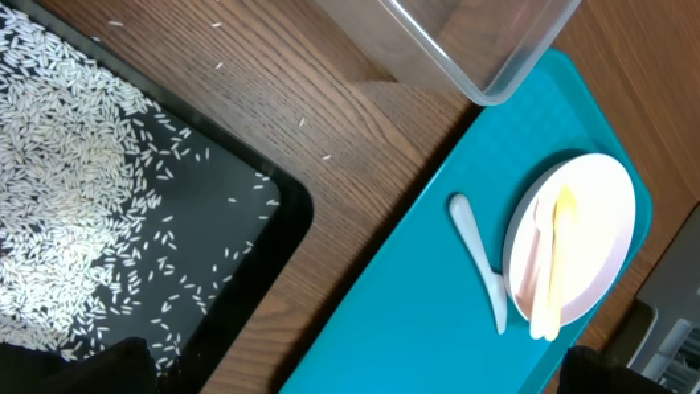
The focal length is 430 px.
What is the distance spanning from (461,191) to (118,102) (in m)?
0.267

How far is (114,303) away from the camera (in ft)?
0.899

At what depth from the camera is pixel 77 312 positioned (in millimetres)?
266

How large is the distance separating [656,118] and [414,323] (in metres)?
0.365

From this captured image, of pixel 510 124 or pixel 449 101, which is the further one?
pixel 510 124

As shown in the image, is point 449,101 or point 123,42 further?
point 449,101

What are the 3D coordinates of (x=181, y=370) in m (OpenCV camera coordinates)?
(-0.116, 0.120, 0.294)

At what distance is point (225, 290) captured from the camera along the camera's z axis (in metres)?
0.303

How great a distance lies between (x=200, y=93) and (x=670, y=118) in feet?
1.688

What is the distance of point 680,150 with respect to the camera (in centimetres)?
51.5

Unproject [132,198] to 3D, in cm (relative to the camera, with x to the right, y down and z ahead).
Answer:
(-13.3, 0.1, 26.4)

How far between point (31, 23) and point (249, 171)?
0.138m

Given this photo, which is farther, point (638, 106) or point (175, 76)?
point (638, 106)

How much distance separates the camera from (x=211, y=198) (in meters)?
0.285

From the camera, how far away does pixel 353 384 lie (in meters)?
0.377

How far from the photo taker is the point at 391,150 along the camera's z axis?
0.338 metres

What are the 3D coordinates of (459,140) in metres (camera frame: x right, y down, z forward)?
(0.089, -0.045, 0.347)

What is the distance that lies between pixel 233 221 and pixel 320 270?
0.082 meters

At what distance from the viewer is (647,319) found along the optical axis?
1.723ft

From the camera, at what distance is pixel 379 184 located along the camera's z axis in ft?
1.118

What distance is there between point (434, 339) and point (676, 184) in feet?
1.261

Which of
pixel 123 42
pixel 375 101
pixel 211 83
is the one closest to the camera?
pixel 123 42

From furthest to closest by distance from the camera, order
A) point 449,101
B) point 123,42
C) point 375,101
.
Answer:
point 449,101 > point 375,101 > point 123,42
